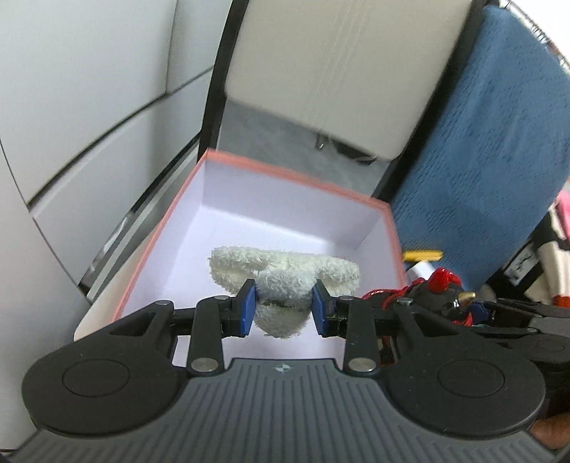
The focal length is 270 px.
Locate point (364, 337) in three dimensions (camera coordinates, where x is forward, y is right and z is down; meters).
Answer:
(0.073, 0.024, 0.033)

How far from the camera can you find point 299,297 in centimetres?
13.8

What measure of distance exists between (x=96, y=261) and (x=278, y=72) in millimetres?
506

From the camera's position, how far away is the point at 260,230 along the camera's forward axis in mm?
479

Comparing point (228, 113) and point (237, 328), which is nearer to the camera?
point (237, 328)

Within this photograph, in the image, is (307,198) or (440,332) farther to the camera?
(307,198)

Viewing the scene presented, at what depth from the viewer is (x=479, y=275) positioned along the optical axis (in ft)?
1.74

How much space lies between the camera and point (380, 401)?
48 millimetres

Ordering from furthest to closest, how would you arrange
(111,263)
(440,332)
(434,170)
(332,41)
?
(111,263), (434,170), (332,41), (440,332)

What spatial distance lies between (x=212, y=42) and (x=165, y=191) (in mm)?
409

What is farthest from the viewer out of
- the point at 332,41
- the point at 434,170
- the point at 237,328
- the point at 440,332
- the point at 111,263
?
the point at 111,263

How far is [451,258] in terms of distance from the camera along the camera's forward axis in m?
0.51

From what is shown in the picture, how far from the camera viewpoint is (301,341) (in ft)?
1.09

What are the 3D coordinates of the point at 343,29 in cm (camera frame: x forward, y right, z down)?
(27.3, 7.6, -26.3)

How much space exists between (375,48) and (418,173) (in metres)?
0.21

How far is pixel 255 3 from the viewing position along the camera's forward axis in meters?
0.27

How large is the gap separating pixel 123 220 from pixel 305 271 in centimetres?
54.7

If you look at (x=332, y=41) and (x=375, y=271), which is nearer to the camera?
(x=332, y=41)

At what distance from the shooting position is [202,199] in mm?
463

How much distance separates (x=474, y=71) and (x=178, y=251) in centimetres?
53.7

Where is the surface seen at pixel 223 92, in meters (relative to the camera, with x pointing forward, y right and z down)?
(0.400, -0.106, -0.230)

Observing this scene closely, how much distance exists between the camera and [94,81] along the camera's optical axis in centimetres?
25.5

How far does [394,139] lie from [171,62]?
44.7 centimetres
